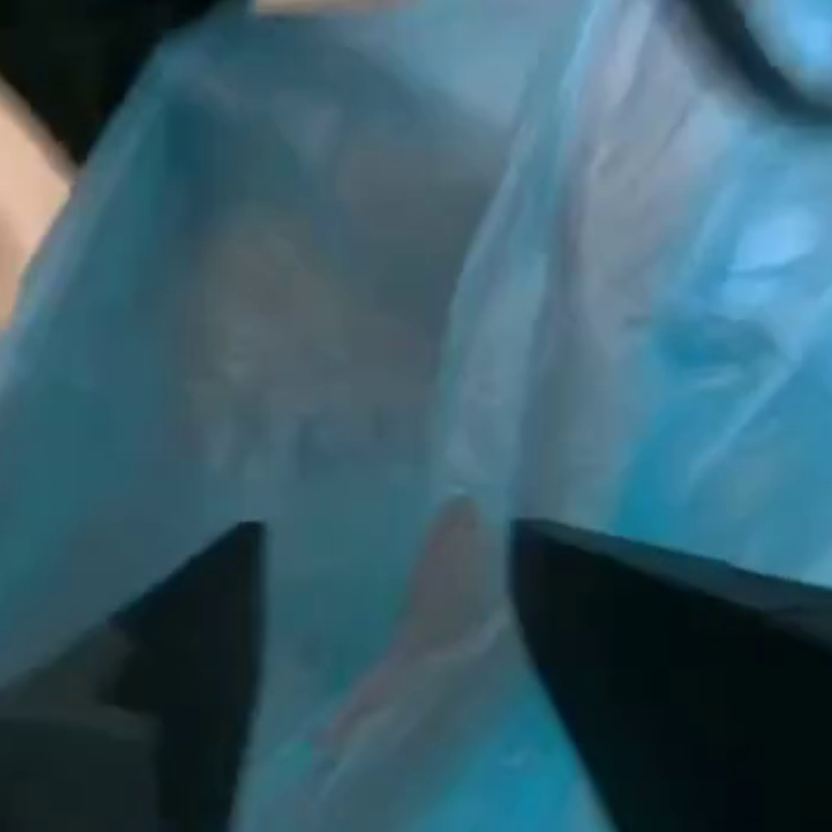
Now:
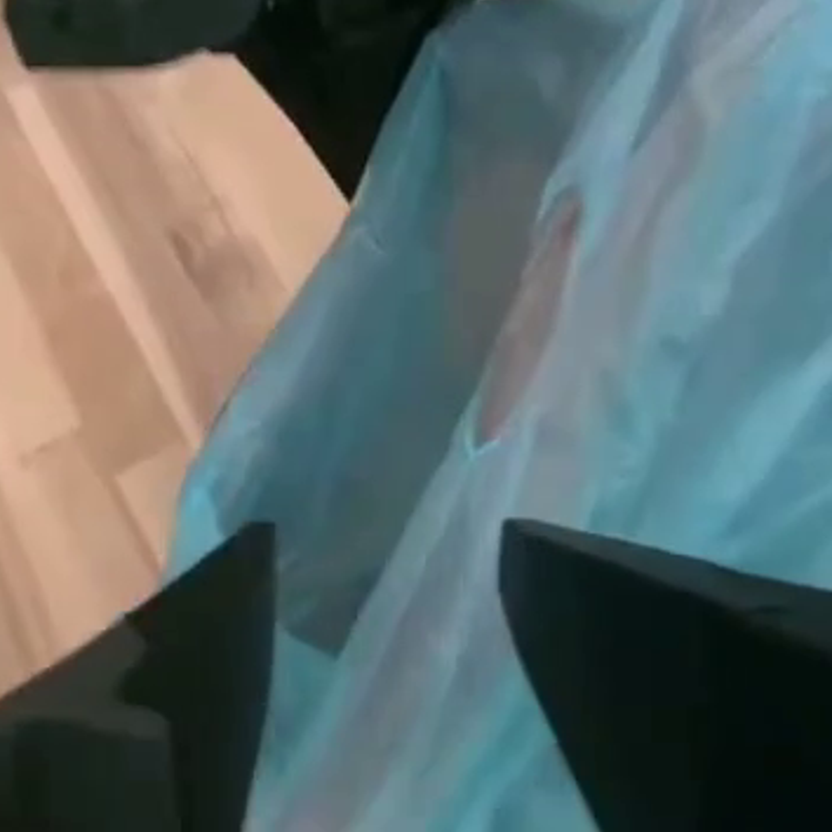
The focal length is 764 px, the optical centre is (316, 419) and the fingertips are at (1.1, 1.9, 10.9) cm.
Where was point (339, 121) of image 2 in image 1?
[76, 105]
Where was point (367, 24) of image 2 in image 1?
[111, 16]
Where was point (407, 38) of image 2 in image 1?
[136, 40]
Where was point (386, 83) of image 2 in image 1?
[110, 93]
